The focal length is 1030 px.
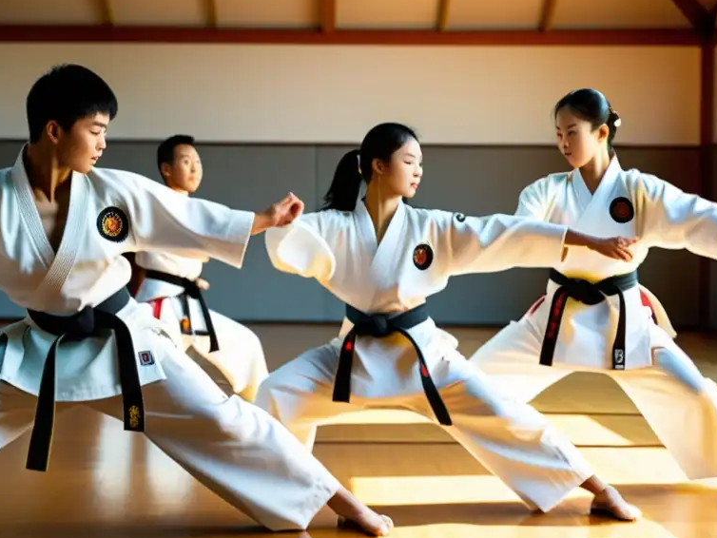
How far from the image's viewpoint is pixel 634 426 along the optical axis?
4507 millimetres

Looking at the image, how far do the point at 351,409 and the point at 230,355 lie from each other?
156 centimetres

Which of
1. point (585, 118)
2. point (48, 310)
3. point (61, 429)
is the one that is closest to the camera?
point (48, 310)

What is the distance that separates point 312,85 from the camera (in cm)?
974

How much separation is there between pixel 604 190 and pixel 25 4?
7.50m

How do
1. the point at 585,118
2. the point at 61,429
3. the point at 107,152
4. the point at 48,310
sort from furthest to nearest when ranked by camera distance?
the point at 107,152 → the point at 61,429 → the point at 585,118 → the point at 48,310

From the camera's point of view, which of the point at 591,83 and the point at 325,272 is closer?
the point at 325,272

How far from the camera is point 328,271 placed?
292 centimetres

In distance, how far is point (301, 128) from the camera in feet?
32.0

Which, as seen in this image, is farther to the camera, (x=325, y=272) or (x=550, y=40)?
(x=550, y=40)

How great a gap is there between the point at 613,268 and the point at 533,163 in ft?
21.9

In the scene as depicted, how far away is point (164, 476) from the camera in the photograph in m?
3.41

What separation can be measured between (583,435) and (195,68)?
6476mm

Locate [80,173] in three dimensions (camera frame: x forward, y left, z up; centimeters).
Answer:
(253, 69, 24)

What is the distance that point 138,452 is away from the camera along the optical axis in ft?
12.4

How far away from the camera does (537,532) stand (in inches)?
110

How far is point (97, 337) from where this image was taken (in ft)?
8.46

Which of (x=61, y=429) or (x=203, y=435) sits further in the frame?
(x=61, y=429)

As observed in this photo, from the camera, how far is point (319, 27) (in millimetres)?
9736

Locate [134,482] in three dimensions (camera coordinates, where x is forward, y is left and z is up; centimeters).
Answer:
(332, 73, -70)

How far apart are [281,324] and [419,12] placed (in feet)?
10.4

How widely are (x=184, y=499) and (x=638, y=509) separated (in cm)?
136

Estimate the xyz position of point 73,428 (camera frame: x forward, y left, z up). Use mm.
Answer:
(4276, 1199, -671)
